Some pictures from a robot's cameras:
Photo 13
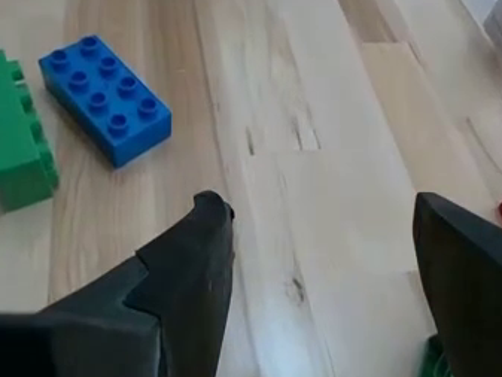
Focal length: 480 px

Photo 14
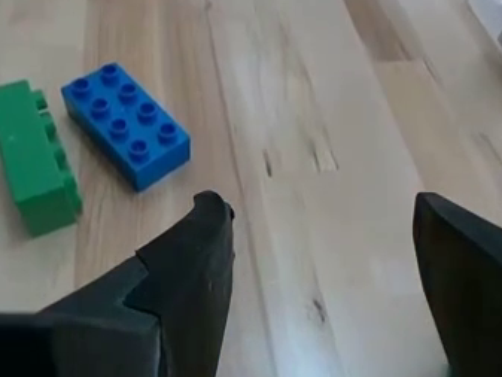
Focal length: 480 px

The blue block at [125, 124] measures 4 cm across.
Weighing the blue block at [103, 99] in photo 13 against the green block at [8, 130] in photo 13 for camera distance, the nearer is the green block.
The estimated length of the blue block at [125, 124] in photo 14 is 7 cm.
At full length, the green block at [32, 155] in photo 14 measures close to 7 cm.
